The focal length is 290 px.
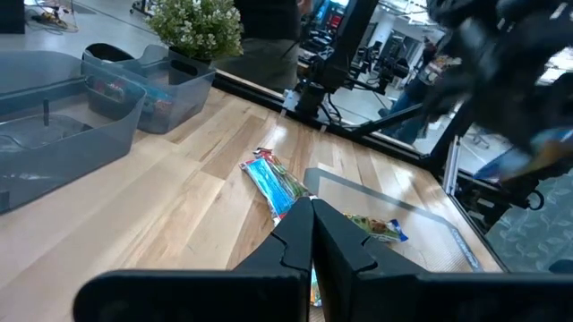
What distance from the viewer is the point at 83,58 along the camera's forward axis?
39.4 cm

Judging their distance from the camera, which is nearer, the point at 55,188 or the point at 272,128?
the point at 55,188

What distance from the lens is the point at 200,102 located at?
552 mm

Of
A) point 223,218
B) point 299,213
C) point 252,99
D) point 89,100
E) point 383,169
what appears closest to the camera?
point 299,213

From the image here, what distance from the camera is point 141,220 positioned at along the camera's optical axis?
290 mm

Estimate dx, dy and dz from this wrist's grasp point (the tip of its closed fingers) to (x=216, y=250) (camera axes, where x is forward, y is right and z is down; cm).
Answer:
(18.1, -8.3, 6.9)

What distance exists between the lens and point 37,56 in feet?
1.124

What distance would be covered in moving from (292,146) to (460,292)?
21.92 inches

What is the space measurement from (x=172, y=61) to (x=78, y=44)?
11.170 ft

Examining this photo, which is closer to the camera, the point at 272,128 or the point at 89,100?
the point at 89,100

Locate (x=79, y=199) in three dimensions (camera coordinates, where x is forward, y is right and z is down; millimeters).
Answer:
(283, -207, 36)

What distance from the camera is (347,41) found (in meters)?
0.644

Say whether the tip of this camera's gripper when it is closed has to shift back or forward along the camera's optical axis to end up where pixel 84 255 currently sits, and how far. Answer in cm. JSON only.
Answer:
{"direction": "forward", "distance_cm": 12.8}

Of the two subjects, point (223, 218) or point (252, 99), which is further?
point (252, 99)

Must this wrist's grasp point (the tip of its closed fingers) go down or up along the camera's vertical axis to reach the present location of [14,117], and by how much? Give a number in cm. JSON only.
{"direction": "up", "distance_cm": 7.5}

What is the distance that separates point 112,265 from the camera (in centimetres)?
23.8

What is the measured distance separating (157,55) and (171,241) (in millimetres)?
422

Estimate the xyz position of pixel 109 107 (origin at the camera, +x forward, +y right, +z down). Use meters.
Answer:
(0.416, -0.259, -0.080)

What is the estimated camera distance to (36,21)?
10.866ft

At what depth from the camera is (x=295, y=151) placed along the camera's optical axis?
1.872ft

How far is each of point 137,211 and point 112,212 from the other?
0.023 meters

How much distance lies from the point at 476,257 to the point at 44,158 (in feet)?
1.909

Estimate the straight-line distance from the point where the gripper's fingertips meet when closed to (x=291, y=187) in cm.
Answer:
29.3

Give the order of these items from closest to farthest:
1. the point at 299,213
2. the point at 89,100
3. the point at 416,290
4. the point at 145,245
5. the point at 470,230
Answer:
the point at 416,290, the point at 299,213, the point at 145,245, the point at 89,100, the point at 470,230

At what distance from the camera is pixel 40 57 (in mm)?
347

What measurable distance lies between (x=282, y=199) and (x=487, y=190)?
2.192ft

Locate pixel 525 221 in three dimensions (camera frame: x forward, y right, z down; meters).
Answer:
(2.125, 1.760, 0.432)
